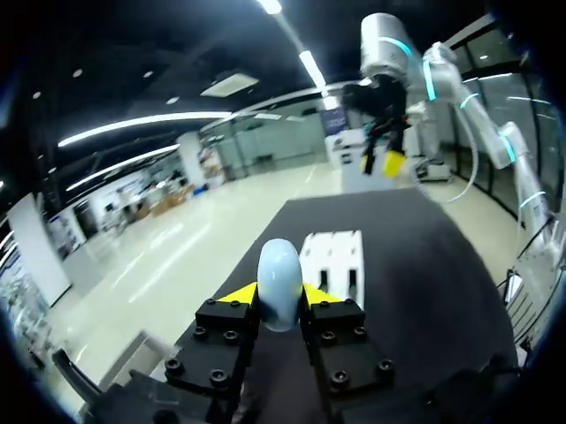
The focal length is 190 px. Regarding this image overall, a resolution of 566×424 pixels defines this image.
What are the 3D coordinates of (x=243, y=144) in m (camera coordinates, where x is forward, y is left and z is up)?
(5.404, 1.301, 2.197)

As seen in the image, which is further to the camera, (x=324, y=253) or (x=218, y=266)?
(x=218, y=266)

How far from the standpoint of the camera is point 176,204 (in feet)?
16.817

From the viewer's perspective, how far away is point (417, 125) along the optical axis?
2.956 meters

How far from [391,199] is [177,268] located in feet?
7.862

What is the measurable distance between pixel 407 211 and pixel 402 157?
430mm

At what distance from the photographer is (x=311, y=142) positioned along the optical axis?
480.0 centimetres

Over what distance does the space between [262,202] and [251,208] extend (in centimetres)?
23.2

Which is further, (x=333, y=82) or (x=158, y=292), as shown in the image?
(x=333, y=82)

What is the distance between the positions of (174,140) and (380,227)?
266.81 inches

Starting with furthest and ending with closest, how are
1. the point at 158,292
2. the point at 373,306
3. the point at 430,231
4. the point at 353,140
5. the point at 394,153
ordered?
1. the point at 353,140
2. the point at 158,292
3. the point at 430,231
4. the point at 373,306
5. the point at 394,153

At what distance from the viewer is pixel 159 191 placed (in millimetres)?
5213

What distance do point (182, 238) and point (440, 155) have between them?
487.0 cm

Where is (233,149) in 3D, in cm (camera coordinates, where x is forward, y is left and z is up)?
(556.0, 165.3, 209.5)

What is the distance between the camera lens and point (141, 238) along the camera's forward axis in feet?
11.481

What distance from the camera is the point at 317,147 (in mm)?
4800

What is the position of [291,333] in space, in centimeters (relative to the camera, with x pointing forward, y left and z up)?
(28.3, -1.0, -21.0)

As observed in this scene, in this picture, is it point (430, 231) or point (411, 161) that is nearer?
point (430, 231)

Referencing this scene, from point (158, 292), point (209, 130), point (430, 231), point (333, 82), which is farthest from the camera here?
point (209, 130)

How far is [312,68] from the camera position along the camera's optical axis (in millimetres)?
2742

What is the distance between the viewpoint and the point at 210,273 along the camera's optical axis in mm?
1789

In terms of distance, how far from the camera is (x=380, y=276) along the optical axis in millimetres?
348

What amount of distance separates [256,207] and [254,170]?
109.42 inches
